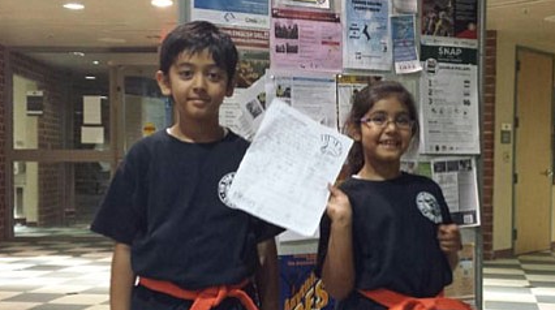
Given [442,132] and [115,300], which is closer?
[115,300]

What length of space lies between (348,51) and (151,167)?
0.86m

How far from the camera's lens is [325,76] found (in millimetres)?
2180

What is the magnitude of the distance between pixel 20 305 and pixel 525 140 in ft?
18.4

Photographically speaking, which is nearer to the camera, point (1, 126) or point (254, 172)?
point (254, 172)

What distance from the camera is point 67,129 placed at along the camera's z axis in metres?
11.1

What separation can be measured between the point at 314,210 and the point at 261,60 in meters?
0.67

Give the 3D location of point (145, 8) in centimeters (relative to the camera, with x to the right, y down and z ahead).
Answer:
(-124, -138, 721)

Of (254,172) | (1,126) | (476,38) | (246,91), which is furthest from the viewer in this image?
(1,126)

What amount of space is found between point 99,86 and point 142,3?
4149mm

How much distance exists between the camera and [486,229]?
7896 millimetres

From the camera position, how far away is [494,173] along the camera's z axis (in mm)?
7933

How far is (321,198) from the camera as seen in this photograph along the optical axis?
62.9 inches

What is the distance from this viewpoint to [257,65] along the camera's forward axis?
2106 millimetres

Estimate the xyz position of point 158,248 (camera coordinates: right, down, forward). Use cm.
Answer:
(-24, 19, 153)

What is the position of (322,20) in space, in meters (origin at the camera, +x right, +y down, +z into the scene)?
(0.13, -0.39, 2.18)

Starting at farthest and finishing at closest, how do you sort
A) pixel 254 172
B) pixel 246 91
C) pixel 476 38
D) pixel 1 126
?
pixel 1 126
pixel 476 38
pixel 246 91
pixel 254 172

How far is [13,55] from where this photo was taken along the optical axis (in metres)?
10.1

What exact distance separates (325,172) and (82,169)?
10245 millimetres

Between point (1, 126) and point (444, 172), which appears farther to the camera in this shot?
point (1, 126)

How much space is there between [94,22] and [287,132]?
6.92 metres

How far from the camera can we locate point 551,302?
577 centimetres

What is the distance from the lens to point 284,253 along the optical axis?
215 cm
